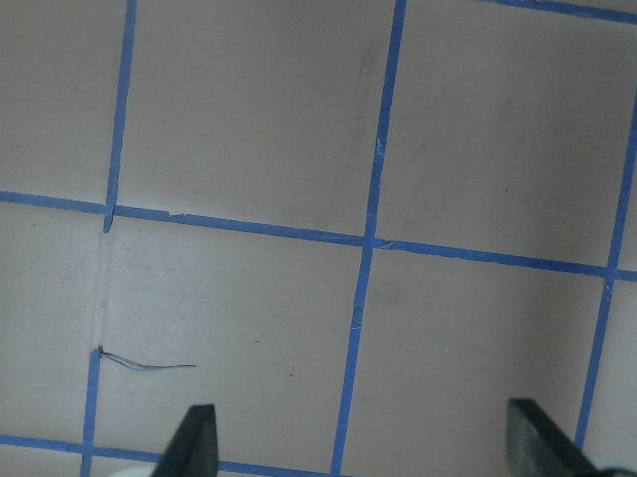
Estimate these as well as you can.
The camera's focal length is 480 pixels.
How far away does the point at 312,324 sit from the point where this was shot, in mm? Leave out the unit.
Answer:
463
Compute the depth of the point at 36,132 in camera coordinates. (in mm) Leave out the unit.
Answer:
446
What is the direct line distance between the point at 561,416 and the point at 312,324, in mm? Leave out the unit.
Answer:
266
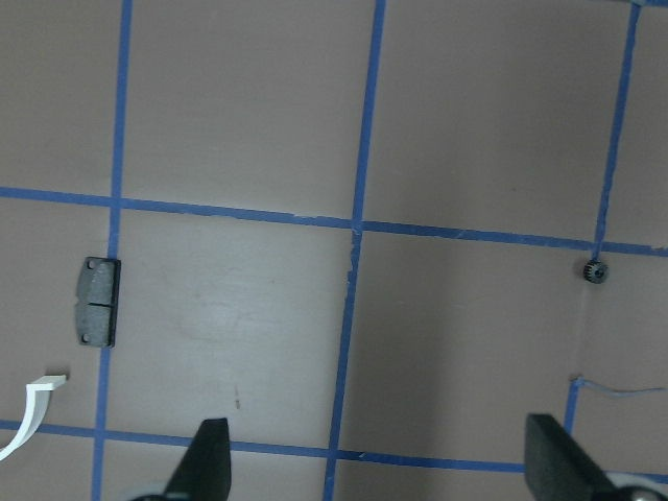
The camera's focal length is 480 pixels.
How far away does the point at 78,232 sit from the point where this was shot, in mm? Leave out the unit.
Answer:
478
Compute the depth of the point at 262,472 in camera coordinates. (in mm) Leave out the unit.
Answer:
502
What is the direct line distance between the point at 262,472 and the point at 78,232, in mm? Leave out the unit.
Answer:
306
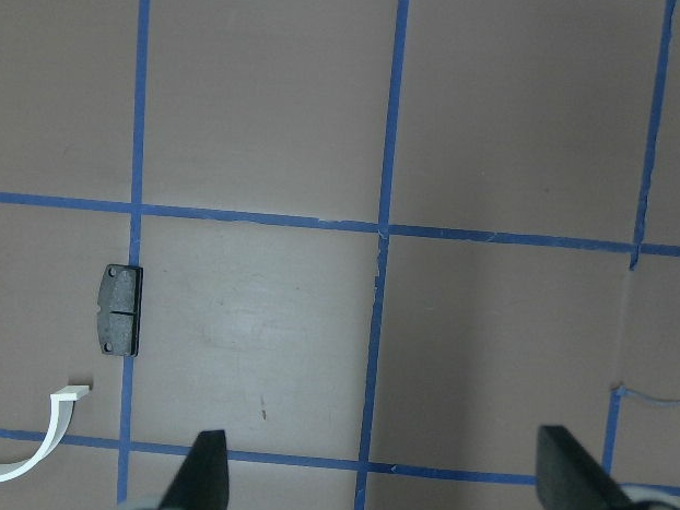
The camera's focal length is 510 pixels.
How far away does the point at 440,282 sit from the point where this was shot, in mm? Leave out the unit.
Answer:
489
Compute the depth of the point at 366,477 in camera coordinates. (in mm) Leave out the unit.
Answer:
506
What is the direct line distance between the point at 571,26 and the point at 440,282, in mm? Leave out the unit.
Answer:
265
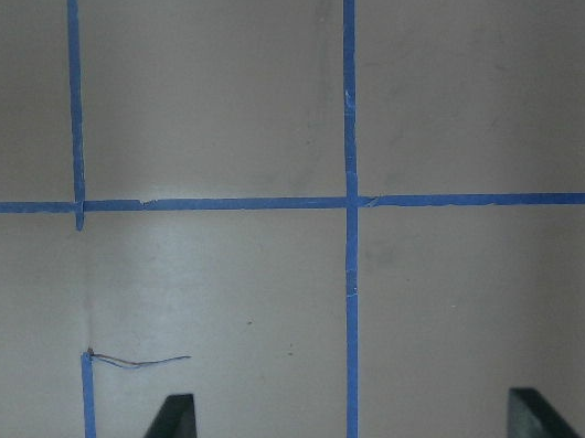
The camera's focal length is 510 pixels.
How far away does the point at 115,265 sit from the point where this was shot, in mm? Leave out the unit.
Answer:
475
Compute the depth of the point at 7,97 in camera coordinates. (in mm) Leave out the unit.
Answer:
467
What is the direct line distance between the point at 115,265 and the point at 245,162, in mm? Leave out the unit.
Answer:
152
